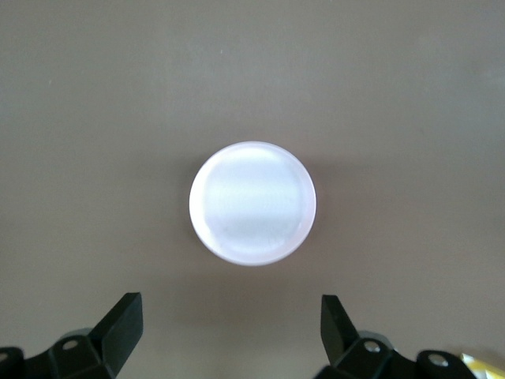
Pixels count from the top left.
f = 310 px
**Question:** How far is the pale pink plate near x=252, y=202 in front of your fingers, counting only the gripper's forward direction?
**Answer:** 0.301 meters

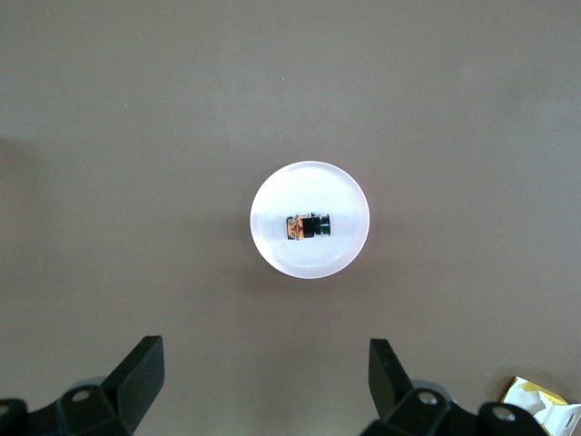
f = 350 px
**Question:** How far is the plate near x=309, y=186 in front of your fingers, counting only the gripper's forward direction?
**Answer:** 0.399 meters

